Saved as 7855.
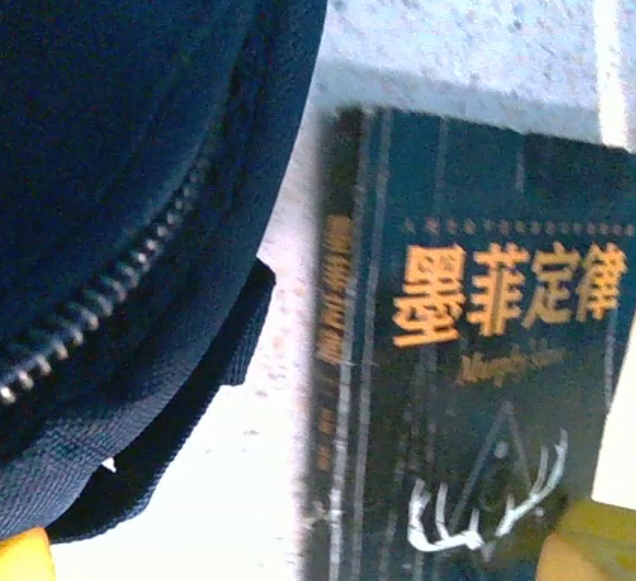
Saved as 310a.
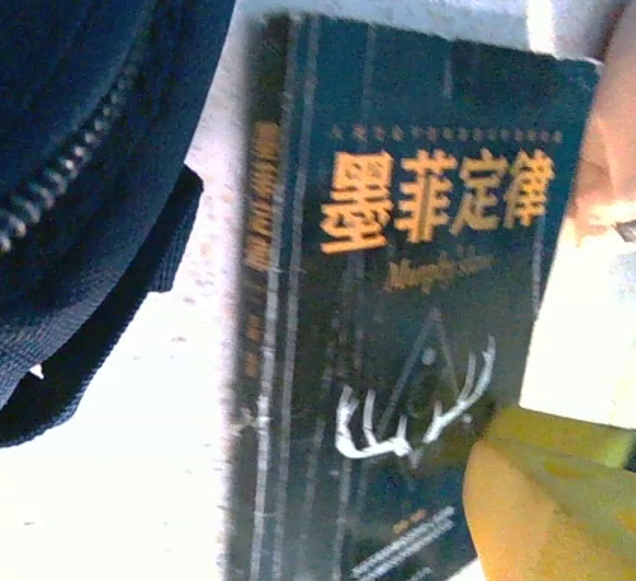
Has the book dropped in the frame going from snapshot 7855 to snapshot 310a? no
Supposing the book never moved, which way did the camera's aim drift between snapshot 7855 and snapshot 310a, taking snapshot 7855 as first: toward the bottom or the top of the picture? the bottom
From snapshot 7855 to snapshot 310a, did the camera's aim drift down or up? down
